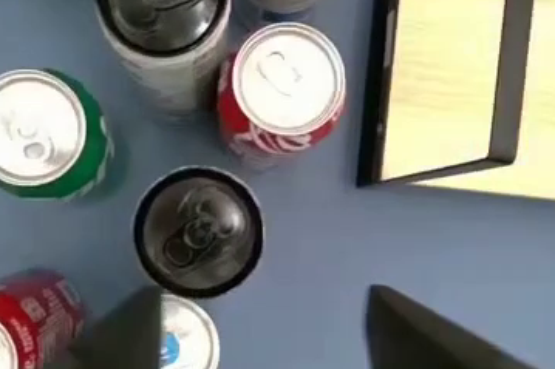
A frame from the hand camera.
If I tell a helper to swap the black can @ (197, 232) with the red can @ (282, 85), in which direction would they carry the black can @ (197, 232) across the image, left or right? Answer: right
Does a band rising from the image's bottom edge touch the red can @ (282, 85) before it touches the white-and-blue-topped can @ (183, 348)? Answer: no
If you stood facing the lens, would the red can @ (282, 85) be on your right compared to the white-and-blue-topped can @ (183, 348)? Answer: no
After a quarter turn to the left, which edge would the white-and-blue-topped can @ (183, 348) be closer to, the top or bottom? Answer: bottom
A scan reads the image's pixels row by row starting from the top. Which does it reach first, the black can @ (197, 232) or the white-and-blue-topped can @ (183, 348)? Answer: the black can
